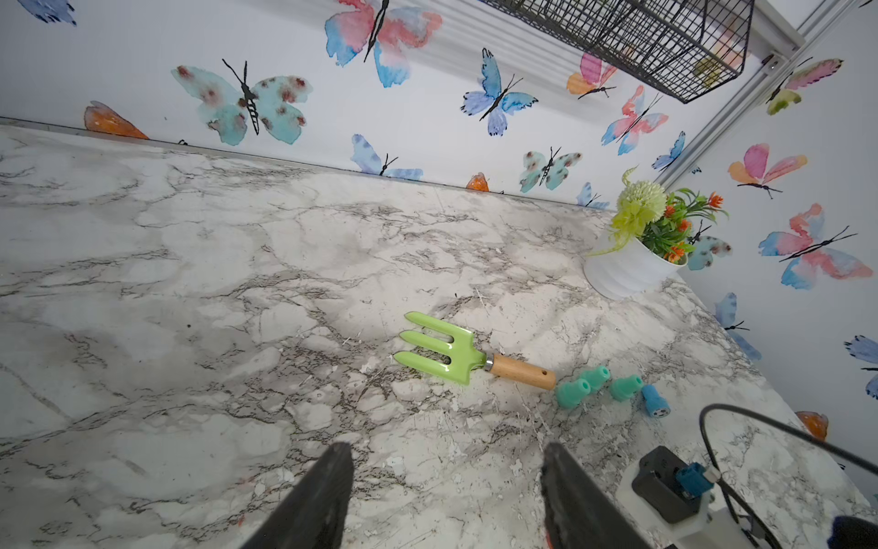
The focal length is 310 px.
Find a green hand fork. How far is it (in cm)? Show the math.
Pixel: (468, 359)
Endpoints: (400, 334), (553, 387)
Size in the image = √((553 - 400)² + (387 - 334)²) = 162 px
Physical size ≈ 18.9 cm
Depth = focal length × physical size / size in the image = 310 × 18.9 / 162 = 36.2 cm
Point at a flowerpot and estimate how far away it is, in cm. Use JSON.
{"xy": [623, 271], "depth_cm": 50.3}
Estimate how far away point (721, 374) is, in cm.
55.5
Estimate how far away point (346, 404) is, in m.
0.29
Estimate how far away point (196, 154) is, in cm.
39.9
